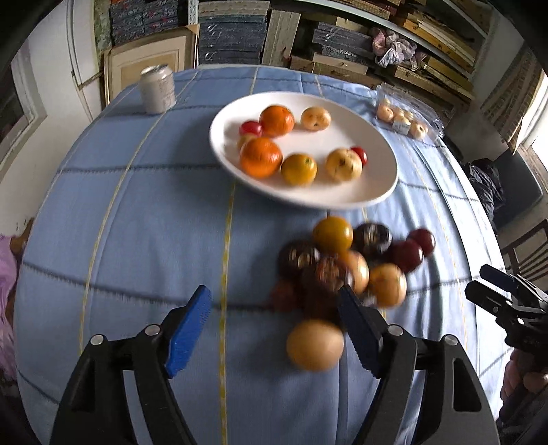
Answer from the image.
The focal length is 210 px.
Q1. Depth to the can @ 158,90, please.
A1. 10.1 in

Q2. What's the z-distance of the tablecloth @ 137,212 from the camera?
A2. 7.9 in

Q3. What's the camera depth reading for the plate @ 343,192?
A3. 9.4 in

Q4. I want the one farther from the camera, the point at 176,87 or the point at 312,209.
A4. the point at 176,87

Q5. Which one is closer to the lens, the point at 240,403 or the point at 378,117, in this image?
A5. the point at 240,403

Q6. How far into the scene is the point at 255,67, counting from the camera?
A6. 16.9 in

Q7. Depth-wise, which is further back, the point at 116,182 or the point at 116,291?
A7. the point at 116,182

